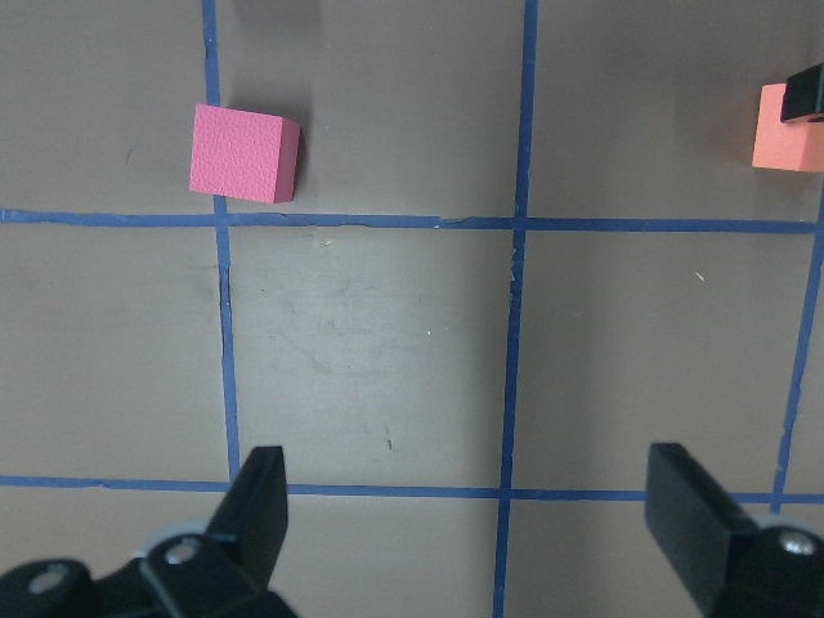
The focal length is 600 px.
Which way would you flick the pinkish-red block near [245, 151], left or right from the camera's view, to shrink its gap to the orange block near [786, 147]? Answer: right
Coming at the orange block near [786, 147] from the same side as the pinkish-red block near [245, 151]: is that the left or right in the camera image? Answer: left
